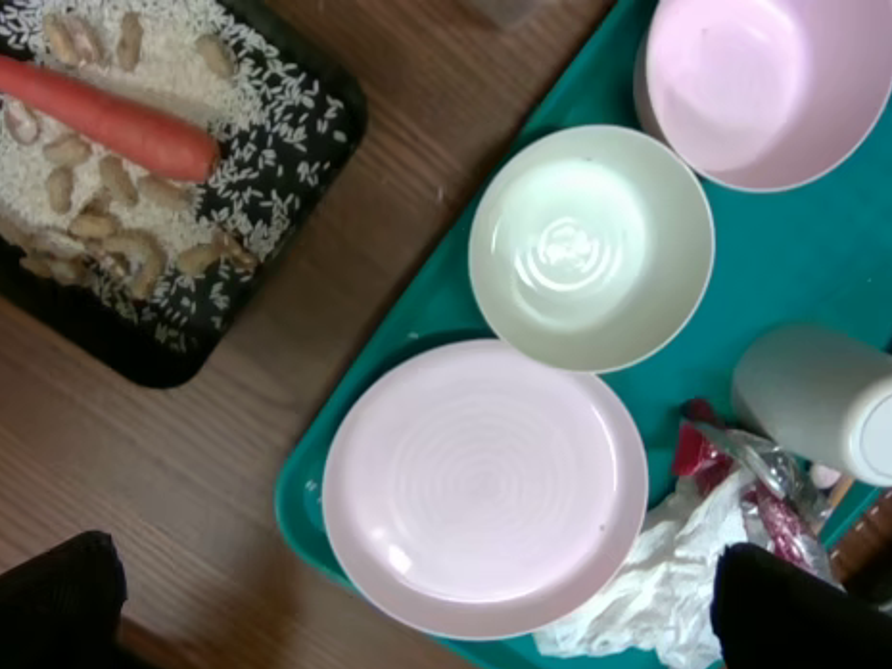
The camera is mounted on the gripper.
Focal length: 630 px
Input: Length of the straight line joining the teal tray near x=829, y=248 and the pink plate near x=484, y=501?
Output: Approximately 24.5 centimetres
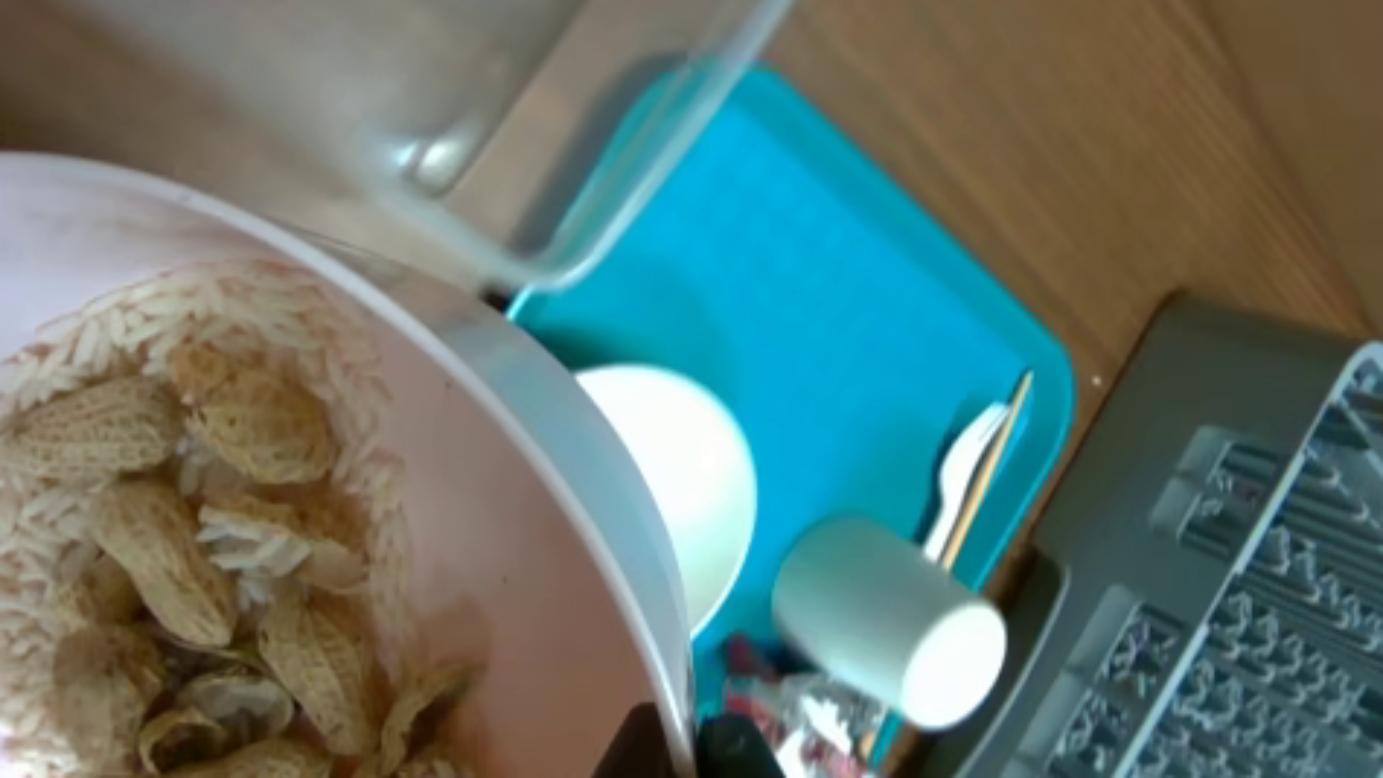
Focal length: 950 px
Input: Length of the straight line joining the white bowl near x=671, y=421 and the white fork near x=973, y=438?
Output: Approximately 20.2 centimetres
